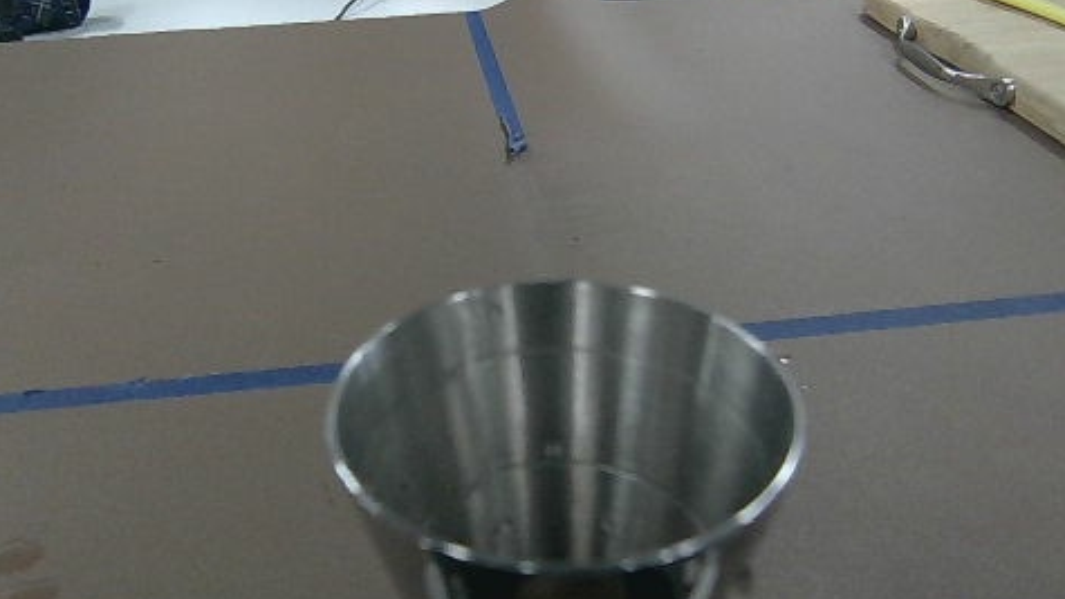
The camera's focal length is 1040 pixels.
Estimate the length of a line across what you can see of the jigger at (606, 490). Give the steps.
Real span ≈ 4.5 cm
Endpoints: (348, 490), (781, 490)
Span in pixels = 781 - 348 = 433 px
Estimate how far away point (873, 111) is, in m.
0.495
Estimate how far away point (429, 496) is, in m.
0.132
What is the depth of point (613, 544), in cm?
14.3
